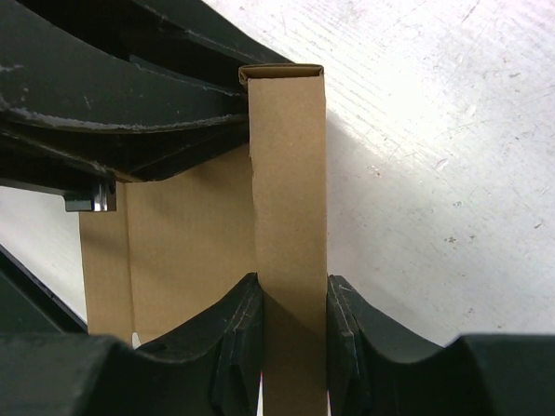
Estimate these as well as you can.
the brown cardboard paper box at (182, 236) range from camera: 202mm
